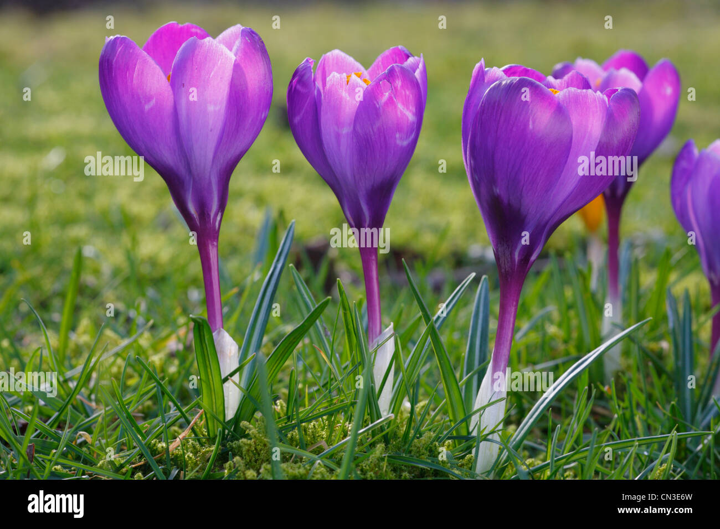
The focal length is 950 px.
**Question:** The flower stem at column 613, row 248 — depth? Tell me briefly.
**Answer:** 0.319 meters from the camera.

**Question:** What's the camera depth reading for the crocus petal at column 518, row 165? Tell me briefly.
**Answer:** Roughly 0.223 meters from the viewpoint.

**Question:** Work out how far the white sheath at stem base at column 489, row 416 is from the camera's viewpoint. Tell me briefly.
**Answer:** Estimated at 0.247 meters.

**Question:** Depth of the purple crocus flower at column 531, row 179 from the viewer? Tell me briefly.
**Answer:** It's roughly 0.224 meters from the lens.

